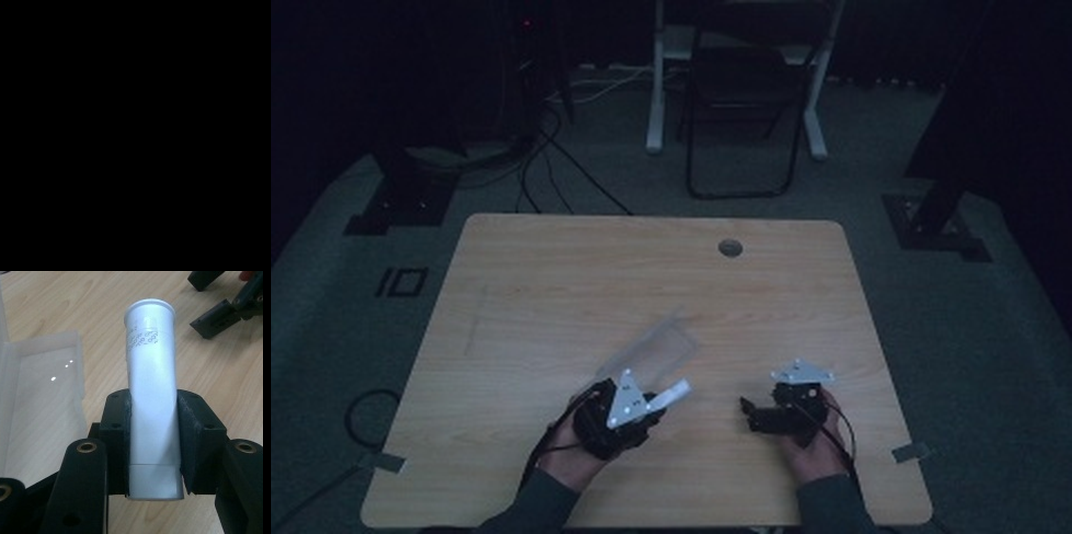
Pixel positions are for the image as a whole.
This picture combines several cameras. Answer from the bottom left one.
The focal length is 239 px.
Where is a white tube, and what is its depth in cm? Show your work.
Position in the image: (150, 386)
Edge pixels: (132, 399), (177, 398)
Size in pixels = √((177 - 132)² + (399 - 398)²) = 45 px
Real size ≈ 1.9 cm
Depth = focal length · real size / size in pixels = 239 · 1.9 / 45 = 10.1 cm
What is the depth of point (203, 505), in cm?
15.8
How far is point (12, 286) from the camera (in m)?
0.339
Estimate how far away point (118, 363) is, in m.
0.235
